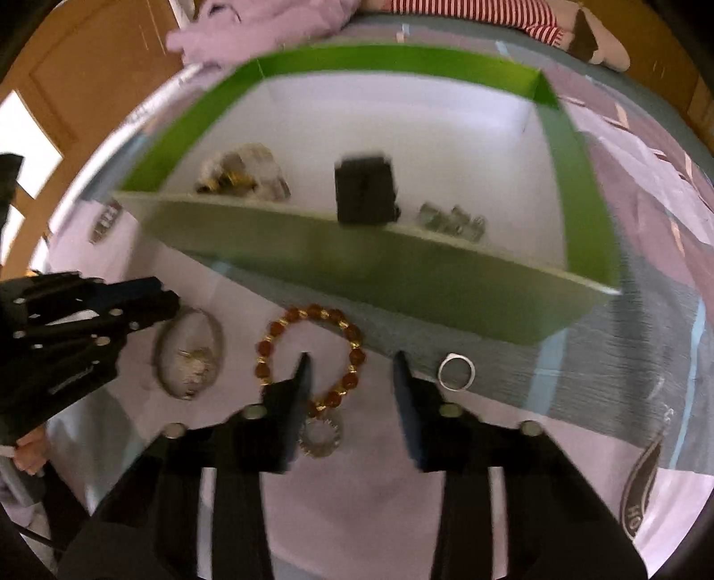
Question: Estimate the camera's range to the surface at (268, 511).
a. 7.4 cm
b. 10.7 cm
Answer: b

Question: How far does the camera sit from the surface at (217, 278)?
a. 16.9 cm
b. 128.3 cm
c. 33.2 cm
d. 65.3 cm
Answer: a

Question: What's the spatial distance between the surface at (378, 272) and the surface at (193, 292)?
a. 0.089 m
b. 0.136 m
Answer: b

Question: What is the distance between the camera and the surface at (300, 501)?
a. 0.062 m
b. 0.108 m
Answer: b

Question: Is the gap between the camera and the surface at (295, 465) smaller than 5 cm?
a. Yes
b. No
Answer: b

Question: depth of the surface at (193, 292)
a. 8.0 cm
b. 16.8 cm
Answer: b

